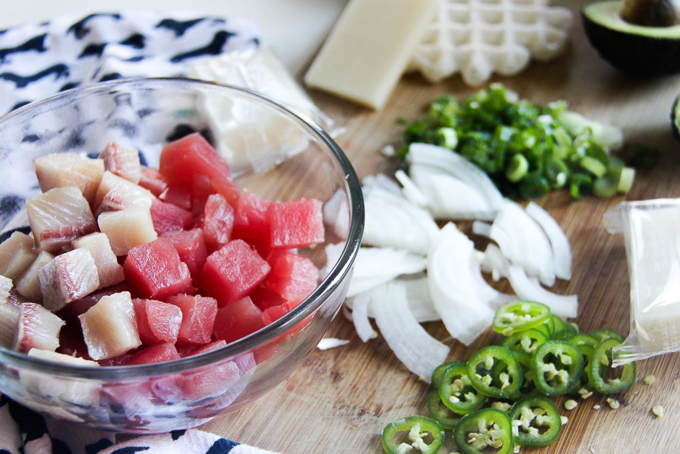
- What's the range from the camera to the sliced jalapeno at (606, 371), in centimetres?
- That's 45.6 cm.
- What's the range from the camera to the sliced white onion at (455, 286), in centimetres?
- That's 48.8 cm.
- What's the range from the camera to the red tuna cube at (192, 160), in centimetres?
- That's 46.8 cm.
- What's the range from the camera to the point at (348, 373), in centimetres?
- That's 46.5 cm.
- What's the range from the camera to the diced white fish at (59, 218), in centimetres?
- That's 42.6 cm.
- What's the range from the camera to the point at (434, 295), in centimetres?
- That's 48.7 cm.
